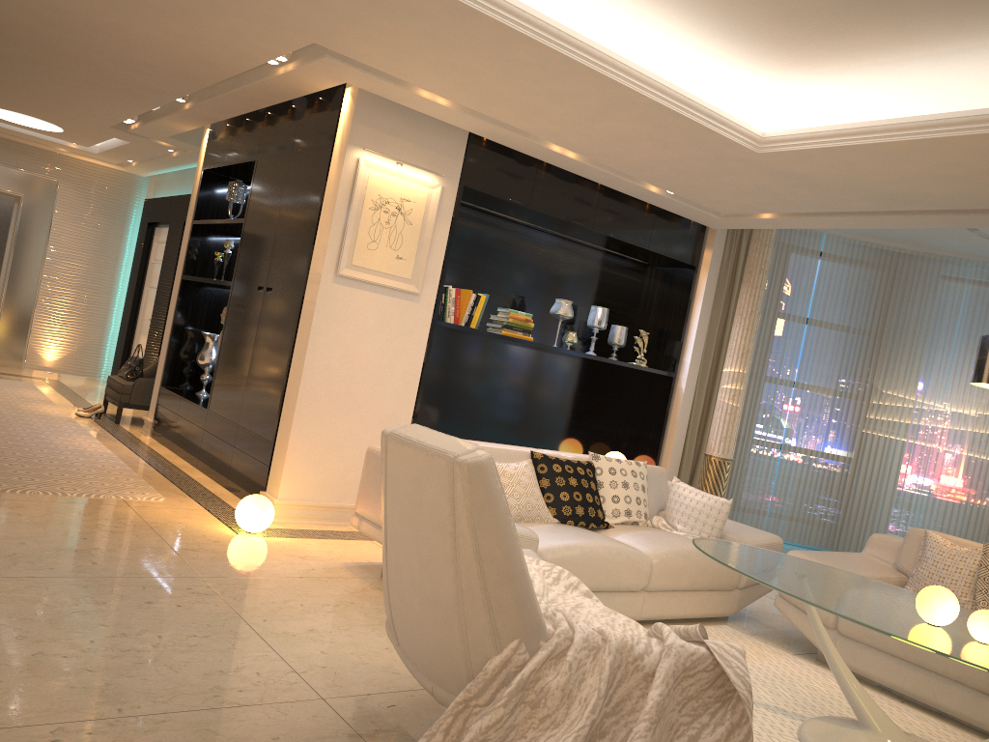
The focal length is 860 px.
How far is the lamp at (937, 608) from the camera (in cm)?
314.1
